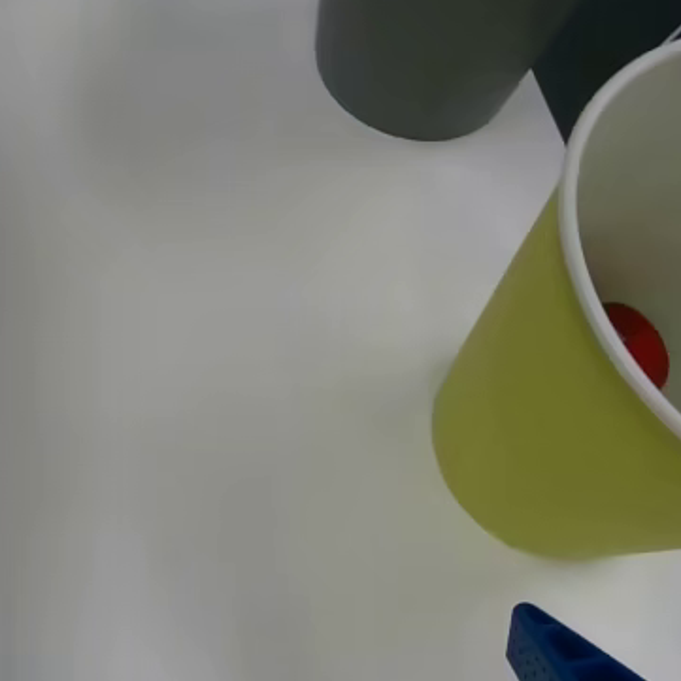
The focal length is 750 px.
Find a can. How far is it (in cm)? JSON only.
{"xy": [642, 340], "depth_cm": 43.6}
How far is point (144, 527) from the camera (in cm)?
44.6
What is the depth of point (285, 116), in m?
0.57
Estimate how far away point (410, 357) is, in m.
0.50
